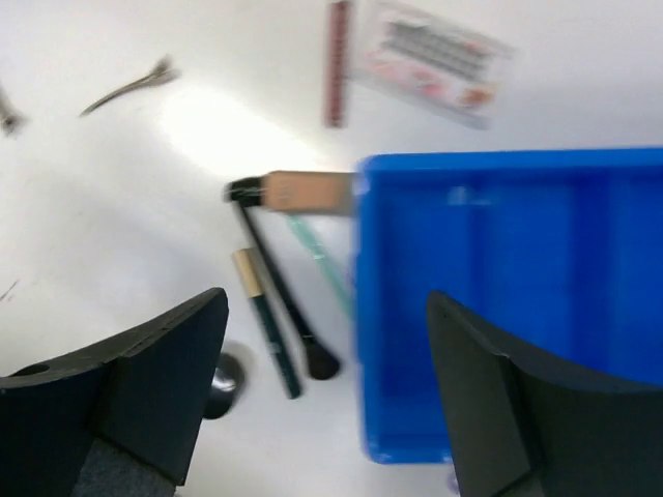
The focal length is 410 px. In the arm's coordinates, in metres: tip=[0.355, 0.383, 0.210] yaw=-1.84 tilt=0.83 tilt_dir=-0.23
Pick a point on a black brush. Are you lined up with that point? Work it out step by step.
Black brush: pixel (323, 367)
Where the gripper would land if it went straight down: (346, 260)
Error right in the image: about -0.018 m
Error up in the image: about -0.087 m
Image right, in the arm's axes = (cos(yaw), sin(yaw)) = (cos(-1.84), sin(-1.84)) = (-0.266, -0.964)
Image up, in the arm's axes = (-sin(yaw), cos(yaw)) = (0.964, -0.266)
Move = error right * image right + error up * image up = -0.018 * (-0.266, -0.964) + (-0.087) * (0.964, -0.266) = (-0.079, 0.040) m
Target = tip + move = (0.355, 0.383) + (-0.079, 0.040) = (0.276, 0.423) m
Distance to move = sqrt((-0.079)^2 + 0.040^2) = 0.089 m
Lined up (within 0.02 m)? 0.089 >= 0.02, so no
